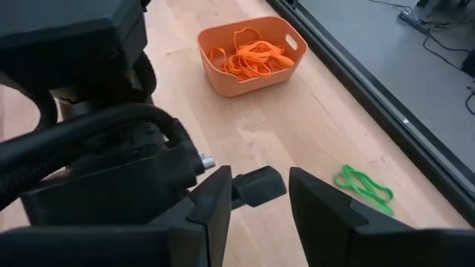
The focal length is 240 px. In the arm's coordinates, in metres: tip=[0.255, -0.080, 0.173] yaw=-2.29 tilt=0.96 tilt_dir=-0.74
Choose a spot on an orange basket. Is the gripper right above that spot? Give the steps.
Orange basket: pixel (277, 33)
Where the gripper would land: (254, 205)
Error right in the image ≈ 0.057 m
Error up in the image ≈ 0.320 m
Image right, in the arm's axes = (cos(yaw), sin(yaw)) = (cos(-2.29), sin(-2.29)) = (-0.659, -0.752)
Image up, in the arm's axes = (-sin(yaw), cos(yaw)) = (0.752, -0.659)
Move = error right · image right + error up · image up = 0.057 · (-0.659, -0.752) + 0.320 · (0.752, -0.659) = (0.203, -0.254) m
Target = tip + move = (0.255, -0.080) + (0.203, -0.254) = (0.458, -0.334) m
Distance to move = √(0.203² + (-0.254)²) = 0.325 m
Lined up (within 0.02 m)? 0.325 ≥ 0.02, so no
